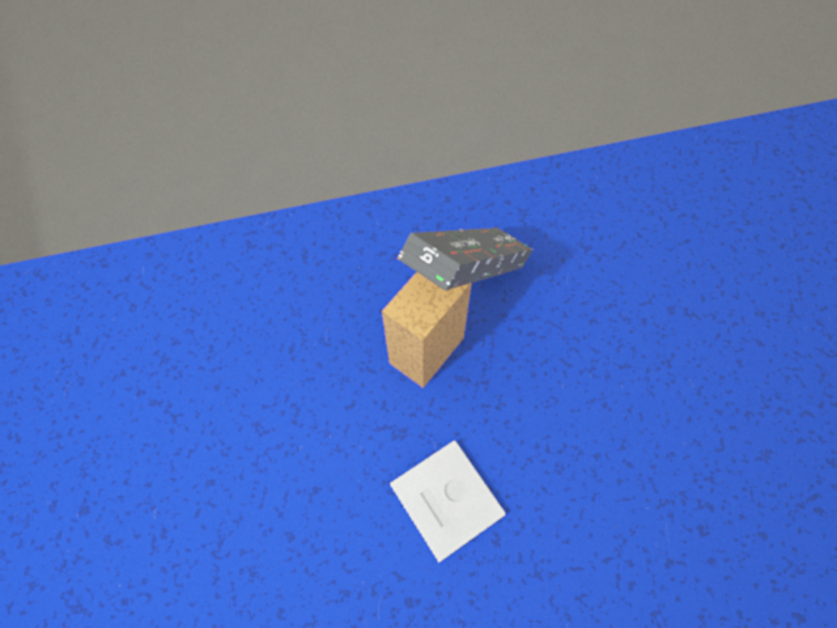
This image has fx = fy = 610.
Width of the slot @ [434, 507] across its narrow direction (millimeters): 8
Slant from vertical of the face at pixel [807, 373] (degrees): 90
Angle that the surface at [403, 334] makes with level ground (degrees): 89
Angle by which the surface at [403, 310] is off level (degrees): 0
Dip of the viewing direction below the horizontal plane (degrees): 64
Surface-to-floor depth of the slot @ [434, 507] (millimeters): 4
